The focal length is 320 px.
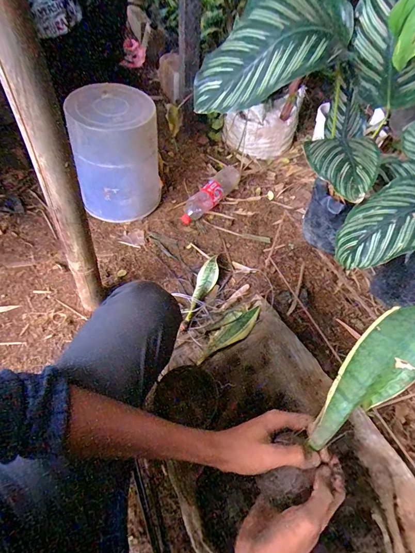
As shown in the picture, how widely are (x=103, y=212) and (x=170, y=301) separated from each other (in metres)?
0.759

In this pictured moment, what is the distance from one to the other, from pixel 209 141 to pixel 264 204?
0.395 m

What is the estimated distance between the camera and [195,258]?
1087 millimetres

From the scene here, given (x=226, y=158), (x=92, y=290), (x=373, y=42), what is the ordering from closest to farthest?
1. (x=373, y=42)
2. (x=92, y=290)
3. (x=226, y=158)

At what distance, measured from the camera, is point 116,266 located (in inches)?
40.69

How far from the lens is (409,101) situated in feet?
1.595

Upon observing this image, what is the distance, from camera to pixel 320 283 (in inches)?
41.66

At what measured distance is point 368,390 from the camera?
1.110 ft

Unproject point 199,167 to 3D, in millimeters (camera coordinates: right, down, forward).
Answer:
(-37, -498, 1448)

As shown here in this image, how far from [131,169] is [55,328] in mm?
546

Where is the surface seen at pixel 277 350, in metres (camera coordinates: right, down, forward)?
(0.195, 0.205, 0.880)

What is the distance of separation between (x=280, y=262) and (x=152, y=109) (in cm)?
62.9

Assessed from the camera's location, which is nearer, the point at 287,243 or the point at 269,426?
the point at 269,426

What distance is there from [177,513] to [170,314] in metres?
0.485

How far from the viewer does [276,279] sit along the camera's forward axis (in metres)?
1.043

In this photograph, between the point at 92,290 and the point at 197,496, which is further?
the point at 92,290

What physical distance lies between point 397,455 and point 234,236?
0.796m

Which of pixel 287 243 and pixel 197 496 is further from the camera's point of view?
pixel 287 243

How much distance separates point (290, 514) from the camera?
32.0cm

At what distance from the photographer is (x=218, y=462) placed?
360 millimetres

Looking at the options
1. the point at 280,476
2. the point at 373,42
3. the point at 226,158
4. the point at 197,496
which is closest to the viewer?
the point at 280,476

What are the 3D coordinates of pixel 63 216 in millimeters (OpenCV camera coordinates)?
(-282, -116, 617)

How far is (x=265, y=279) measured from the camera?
1039 millimetres
